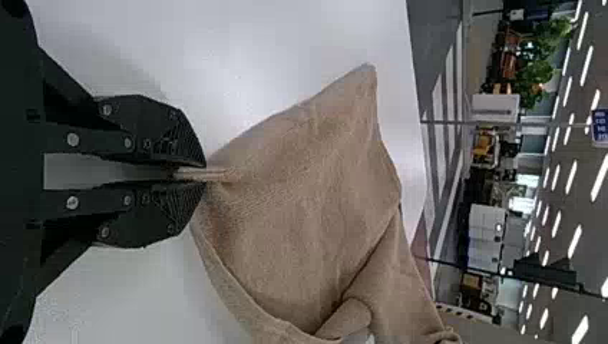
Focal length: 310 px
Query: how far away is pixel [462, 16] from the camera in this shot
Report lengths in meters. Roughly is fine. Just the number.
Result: 4.83
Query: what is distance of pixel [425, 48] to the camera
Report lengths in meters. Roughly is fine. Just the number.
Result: 3.49
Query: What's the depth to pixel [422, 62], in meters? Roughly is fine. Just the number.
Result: 3.45
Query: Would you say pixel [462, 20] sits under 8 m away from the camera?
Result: yes
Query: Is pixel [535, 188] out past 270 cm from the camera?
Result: yes
